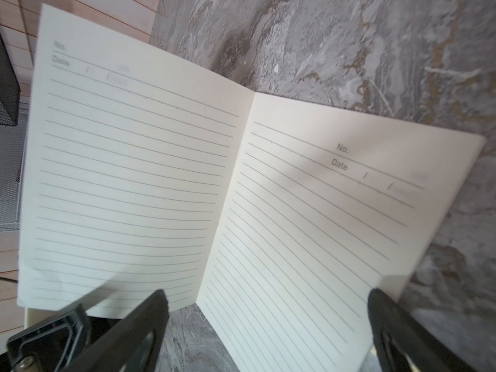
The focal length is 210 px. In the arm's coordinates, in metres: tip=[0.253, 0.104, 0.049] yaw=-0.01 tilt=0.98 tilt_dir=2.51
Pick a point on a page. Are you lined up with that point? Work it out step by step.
Page: at (322, 225)
Spot straight below the gripper: (323, 280)
Error right in the image ≈ -0.001 m
Error up in the image ≈ 0.029 m
Image right, in the arm's axes = (cos(yaw), sin(yaw)) = (cos(-0.01), sin(-0.01)) = (1.000, -0.010)
Image up, in the arm's axes = (-sin(yaw), cos(yaw)) = (0.010, 1.000)
Move = error right × image right + error up × image up = -0.001 × (1.000, -0.010) + 0.029 × (0.010, 1.000) = (-0.001, 0.029) m
New position = tip + move = (0.253, 0.104) + (-0.001, 0.029) = (0.252, 0.133) m
Distance to move = √((-0.001)² + 0.029²) = 0.029 m
Lined up (within 0.02 m)? 0.029 ≥ 0.02, so no
